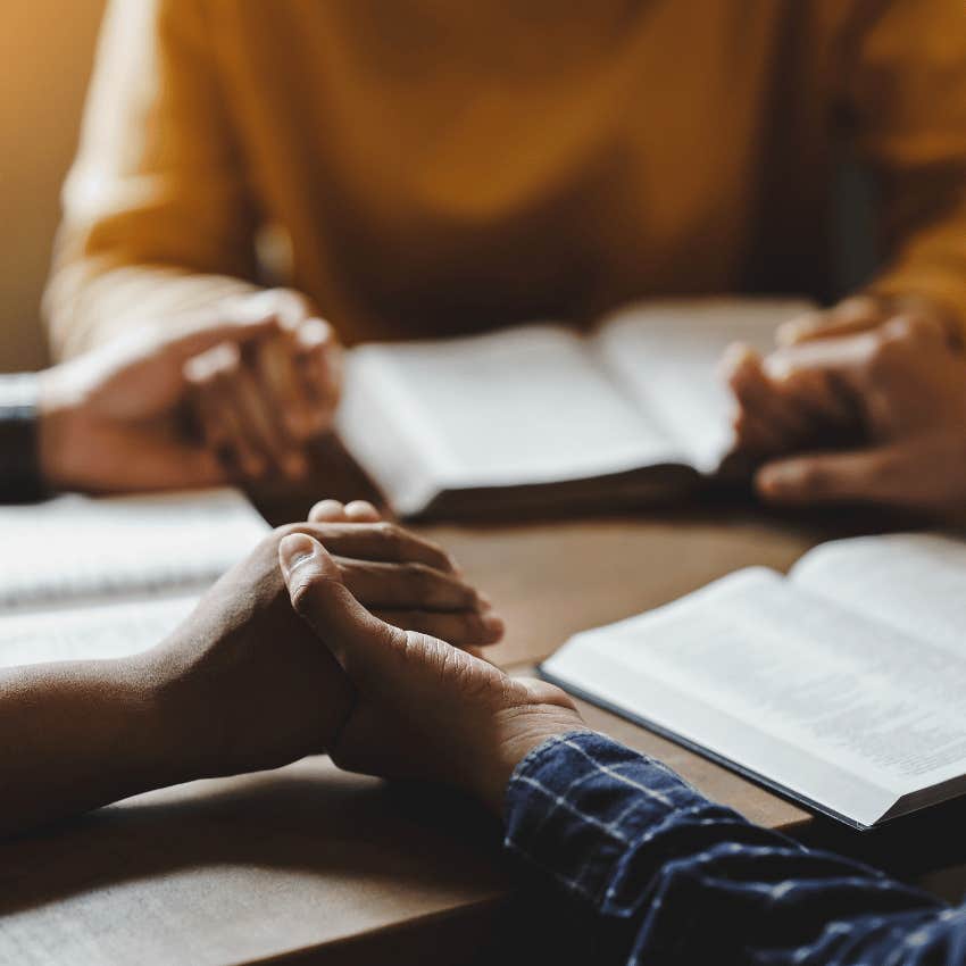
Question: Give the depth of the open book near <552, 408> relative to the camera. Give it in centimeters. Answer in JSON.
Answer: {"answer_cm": 113.0}

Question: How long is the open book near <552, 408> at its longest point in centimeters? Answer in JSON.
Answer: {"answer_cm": 28.0}

